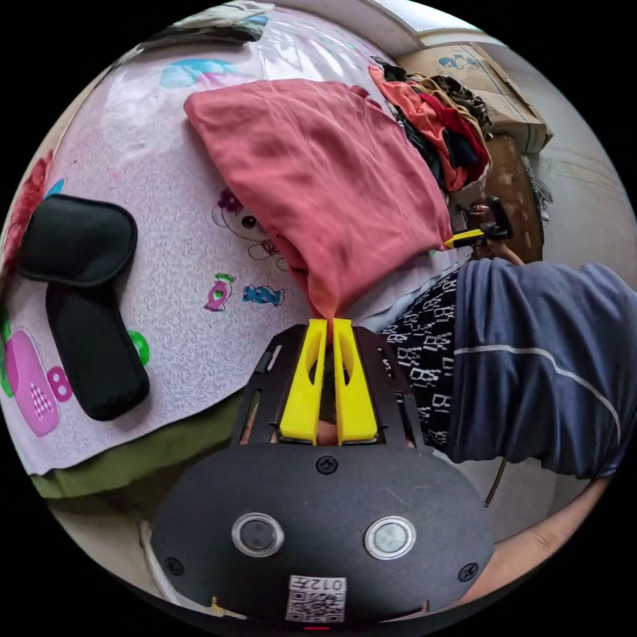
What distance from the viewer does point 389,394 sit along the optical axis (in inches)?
2.95

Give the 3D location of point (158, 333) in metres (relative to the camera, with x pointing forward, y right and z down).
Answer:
(0.154, -0.173, 0.009)

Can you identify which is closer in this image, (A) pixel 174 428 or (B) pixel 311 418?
(B) pixel 311 418

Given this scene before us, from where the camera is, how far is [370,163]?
25.6 centimetres

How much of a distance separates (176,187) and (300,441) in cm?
27.4

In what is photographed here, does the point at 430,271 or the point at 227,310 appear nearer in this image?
the point at 227,310

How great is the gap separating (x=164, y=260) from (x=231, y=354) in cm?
13.6

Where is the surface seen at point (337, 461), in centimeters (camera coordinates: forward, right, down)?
(4.8, 0.5, 4.2)

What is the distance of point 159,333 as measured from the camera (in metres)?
0.155

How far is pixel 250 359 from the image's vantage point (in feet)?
0.743

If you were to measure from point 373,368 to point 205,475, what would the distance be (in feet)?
0.270

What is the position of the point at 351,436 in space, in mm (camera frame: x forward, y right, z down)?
(61, 11, 41)

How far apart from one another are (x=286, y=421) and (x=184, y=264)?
201 mm

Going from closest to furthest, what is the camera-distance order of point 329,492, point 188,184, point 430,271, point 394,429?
point 329,492
point 394,429
point 188,184
point 430,271

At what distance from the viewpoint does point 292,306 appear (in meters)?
0.256

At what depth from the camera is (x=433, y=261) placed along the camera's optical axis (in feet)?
1.800

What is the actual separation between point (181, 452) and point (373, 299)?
0.404 metres

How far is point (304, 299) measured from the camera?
0.265 m

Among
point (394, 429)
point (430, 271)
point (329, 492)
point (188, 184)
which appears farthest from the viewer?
point (430, 271)

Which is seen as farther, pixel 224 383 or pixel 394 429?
pixel 224 383

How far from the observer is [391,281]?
0.388m

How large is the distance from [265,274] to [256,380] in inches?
7.05

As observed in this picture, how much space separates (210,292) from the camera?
7.50 inches
